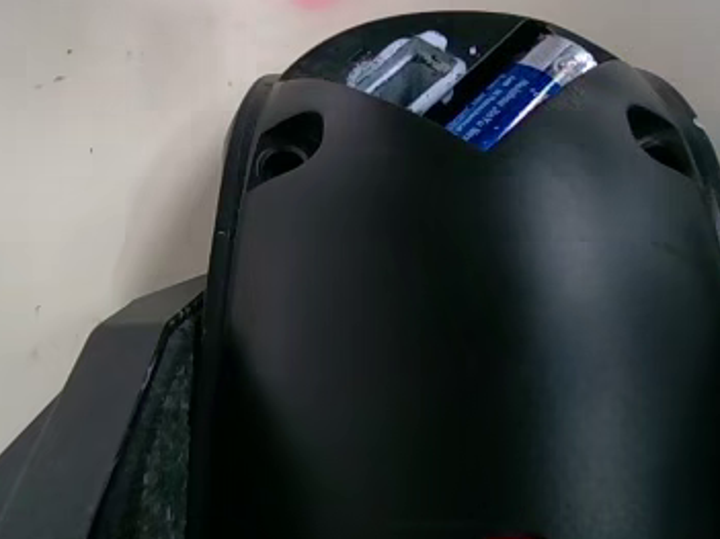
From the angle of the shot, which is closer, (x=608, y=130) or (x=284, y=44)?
(x=608, y=130)

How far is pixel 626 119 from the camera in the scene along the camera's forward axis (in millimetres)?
94

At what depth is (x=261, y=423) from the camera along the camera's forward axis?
7.6cm

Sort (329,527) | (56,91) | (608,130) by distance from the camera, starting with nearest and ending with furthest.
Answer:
1. (329,527)
2. (608,130)
3. (56,91)

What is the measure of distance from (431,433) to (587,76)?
2.06 inches

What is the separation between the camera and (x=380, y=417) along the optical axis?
2.94 inches

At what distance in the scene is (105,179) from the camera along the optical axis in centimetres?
11.8

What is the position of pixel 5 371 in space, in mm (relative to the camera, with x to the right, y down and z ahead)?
(-44, 13, 104)

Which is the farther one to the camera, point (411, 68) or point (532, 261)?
point (411, 68)

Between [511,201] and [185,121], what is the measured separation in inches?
2.33

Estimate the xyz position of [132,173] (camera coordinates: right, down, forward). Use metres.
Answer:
(-0.033, -0.014, 0.118)

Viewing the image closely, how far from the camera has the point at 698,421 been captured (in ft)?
0.24

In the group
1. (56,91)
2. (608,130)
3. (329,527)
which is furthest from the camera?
(56,91)

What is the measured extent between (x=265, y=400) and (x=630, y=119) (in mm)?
55

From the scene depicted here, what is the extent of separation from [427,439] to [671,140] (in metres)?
0.05

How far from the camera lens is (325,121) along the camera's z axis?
0.310 feet

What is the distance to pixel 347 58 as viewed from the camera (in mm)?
106

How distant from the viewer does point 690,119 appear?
0.10m

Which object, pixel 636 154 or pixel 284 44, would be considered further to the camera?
pixel 284 44

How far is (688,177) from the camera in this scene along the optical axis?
9.1 cm

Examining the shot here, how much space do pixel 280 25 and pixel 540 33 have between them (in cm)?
4.6

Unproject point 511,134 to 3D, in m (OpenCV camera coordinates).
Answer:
(0.017, -0.015, 0.091)

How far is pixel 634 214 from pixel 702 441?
0.94 inches
